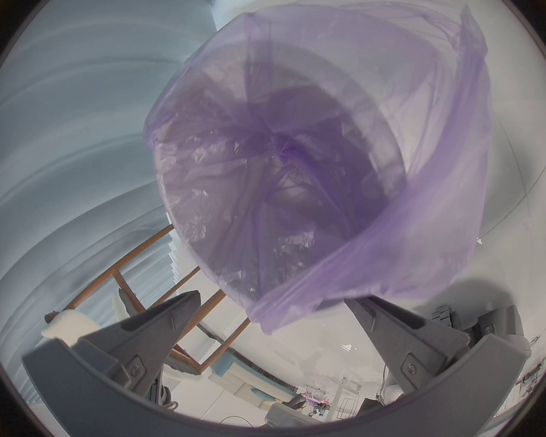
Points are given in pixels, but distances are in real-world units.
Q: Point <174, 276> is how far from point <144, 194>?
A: 1.274 m
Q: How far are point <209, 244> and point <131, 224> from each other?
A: 0.572 m
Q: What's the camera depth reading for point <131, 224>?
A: 0.493 m
